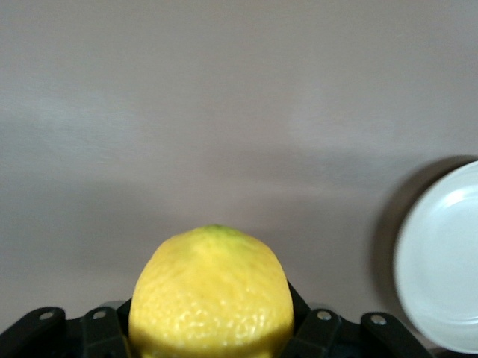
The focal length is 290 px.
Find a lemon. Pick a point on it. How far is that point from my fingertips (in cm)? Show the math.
Where the fingertips would meet: at (223, 291), depth ~ 16.4 cm
Lemon: at (211, 296), depth ~ 9.4 cm
Forward = object depth - fingertip depth = 9.4 - 16.4 = -7.0 cm
Right of the fingertips ~ 0.1 cm
Down from the fingertips ~ -2.5 cm
Distance = sqrt(forward**2 + right**2 + down**2) = sqrt((-7.0)**2 + 0.1**2 + (-2.5)**2) = 7.4 cm
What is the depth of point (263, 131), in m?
0.266
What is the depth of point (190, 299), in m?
0.094
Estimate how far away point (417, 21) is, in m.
0.266
